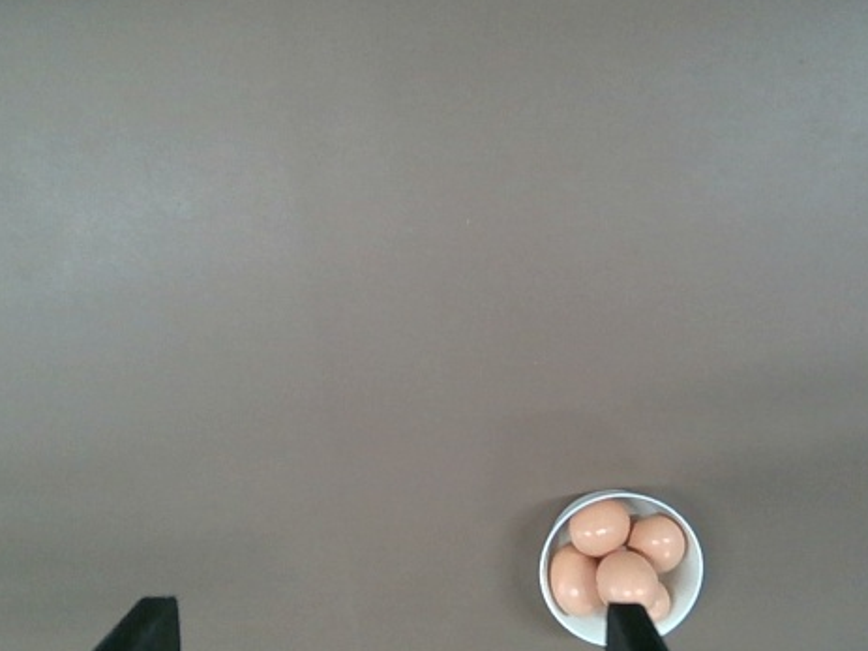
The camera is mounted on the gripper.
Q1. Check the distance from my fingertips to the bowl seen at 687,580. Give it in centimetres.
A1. That's about 43.3 cm.

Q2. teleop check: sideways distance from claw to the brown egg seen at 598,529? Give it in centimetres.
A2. Around 12.4 cm to the right.

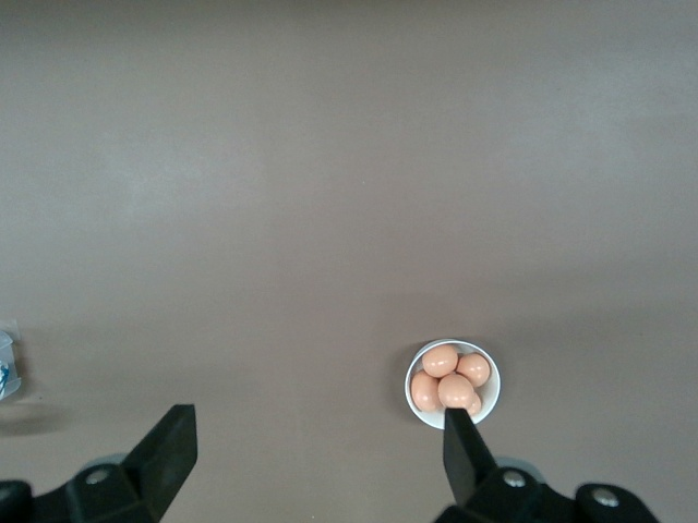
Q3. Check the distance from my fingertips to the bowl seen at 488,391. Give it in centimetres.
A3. That's about 43.1 cm.

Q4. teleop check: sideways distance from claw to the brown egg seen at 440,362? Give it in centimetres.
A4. Around 12.3 cm to the right.

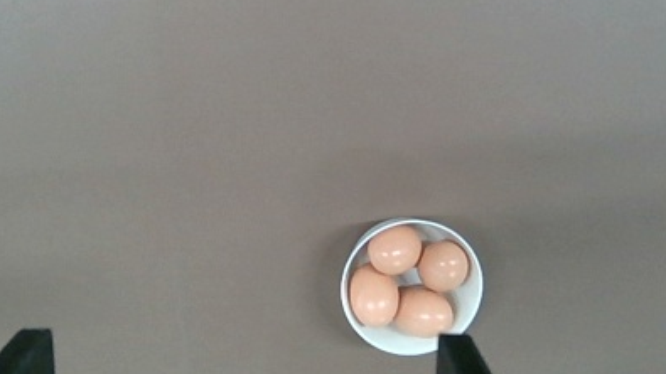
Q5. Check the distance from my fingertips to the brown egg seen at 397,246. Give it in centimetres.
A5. That's about 39.0 cm.

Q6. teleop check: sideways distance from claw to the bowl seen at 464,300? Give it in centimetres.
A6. Around 16.0 cm to the right.

